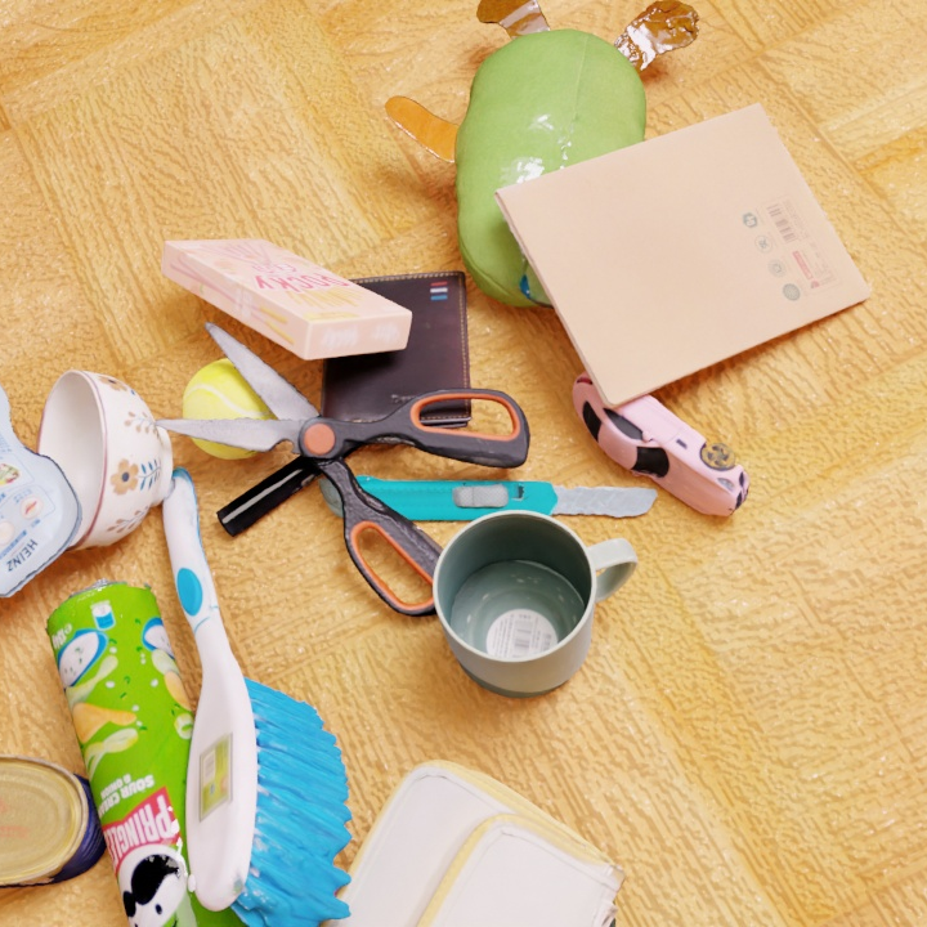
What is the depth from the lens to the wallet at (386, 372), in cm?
76.8
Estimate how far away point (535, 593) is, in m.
0.613
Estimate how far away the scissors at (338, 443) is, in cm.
71.9
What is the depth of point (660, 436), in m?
0.686
